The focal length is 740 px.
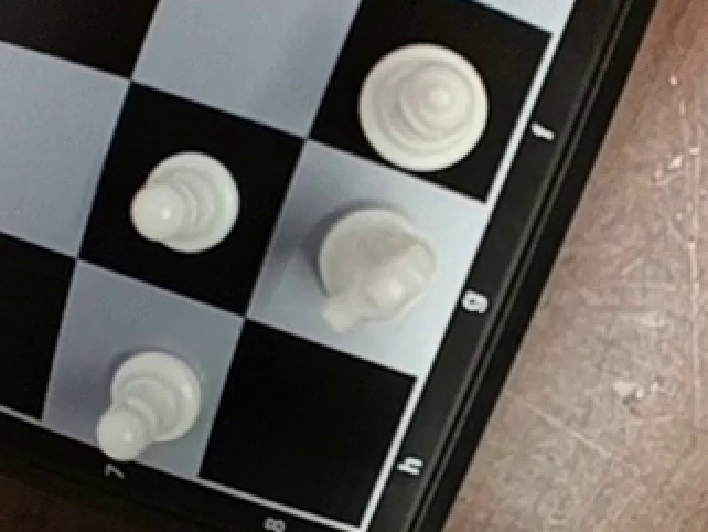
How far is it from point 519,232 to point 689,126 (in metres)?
0.046

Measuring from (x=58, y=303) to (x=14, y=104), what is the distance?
0.036m

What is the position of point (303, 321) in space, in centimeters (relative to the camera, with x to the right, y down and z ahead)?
(-0.9, 0.9, 12.5)

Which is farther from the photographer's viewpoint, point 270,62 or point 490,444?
point 490,444

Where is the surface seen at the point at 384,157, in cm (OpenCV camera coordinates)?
(0.5, -1.8, 12.1)

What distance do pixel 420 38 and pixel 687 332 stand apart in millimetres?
81

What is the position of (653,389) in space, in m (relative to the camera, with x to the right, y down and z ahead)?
(0.062, 0.025, 0.144)

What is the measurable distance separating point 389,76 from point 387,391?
0.053 meters

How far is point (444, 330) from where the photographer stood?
0.125 meters

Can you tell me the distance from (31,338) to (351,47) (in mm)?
75

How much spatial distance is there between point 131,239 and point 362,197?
40 mm

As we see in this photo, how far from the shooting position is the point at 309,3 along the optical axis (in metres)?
0.117

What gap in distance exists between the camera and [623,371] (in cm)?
14.4

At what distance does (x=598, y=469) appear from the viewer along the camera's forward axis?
5.78 inches

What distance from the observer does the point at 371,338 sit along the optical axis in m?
0.126

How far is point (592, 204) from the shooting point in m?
0.139

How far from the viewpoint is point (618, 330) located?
0.467 feet

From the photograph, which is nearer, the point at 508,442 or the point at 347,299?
the point at 347,299

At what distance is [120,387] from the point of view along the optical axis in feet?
0.399

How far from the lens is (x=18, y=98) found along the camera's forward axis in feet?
0.391

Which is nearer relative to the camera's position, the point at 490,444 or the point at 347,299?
the point at 347,299
